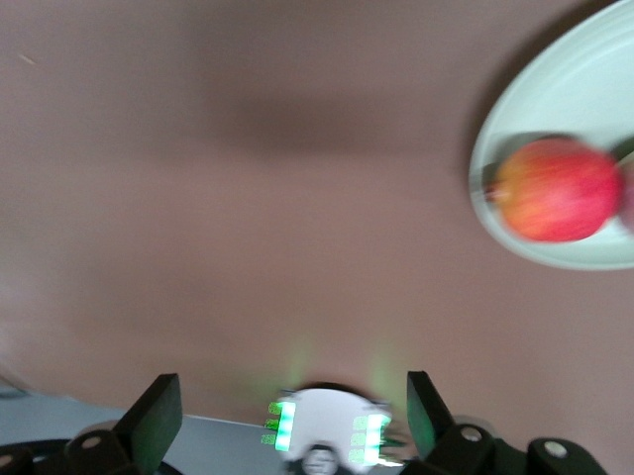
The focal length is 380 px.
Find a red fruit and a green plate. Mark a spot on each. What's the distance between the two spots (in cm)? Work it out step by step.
Red fruit: at (556, 190), depth ≈ 25.4 cm
Green plate: at (576, 91), depth ≈ 26.3 cm
Gap across the image ≈ 7.3 cm
Depth gap = 26.3 − 25.4 = 0.9 cm
Total distance = √(gap across the image² + depth gap²) = √(7.3² + 0.9²) = 7.4 cm
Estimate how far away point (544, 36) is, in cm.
24.8
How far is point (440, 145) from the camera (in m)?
0.31
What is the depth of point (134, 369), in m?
0.74
